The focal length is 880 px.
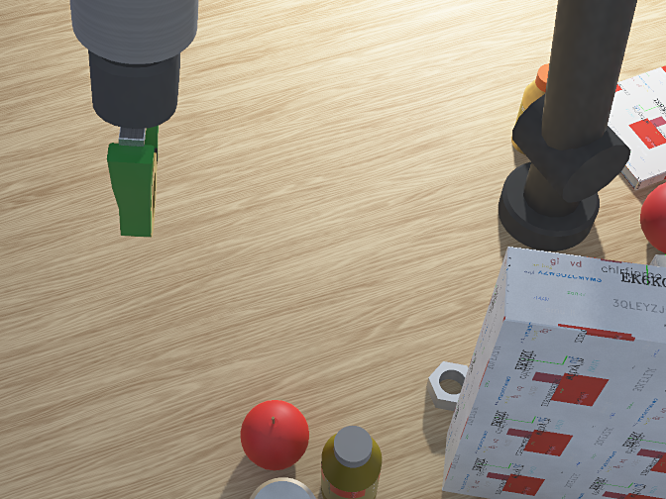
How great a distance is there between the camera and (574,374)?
56.7 centimetres

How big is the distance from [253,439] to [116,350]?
0.604 feet

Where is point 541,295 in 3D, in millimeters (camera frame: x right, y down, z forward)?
(124, 28, 534)

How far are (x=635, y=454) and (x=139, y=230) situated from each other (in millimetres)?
391

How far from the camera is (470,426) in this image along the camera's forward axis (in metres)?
0.658

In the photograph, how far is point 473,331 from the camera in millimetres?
870

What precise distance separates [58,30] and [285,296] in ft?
1.599

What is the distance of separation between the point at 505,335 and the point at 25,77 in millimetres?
746

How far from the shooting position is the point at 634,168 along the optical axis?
96.7 centimetres

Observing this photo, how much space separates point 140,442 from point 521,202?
0.447m

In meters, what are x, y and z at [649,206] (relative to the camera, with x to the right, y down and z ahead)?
(0.314, -0.043, 0.895)

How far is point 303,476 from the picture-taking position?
78.6cm

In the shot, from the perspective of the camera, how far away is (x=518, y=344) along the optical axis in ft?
1.790

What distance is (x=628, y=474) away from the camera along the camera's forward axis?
0.685m

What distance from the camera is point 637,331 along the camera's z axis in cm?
52.2

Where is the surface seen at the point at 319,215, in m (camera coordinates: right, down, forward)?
(-0.014, -0.036, 0.945)

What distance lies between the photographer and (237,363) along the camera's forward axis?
84.6cm
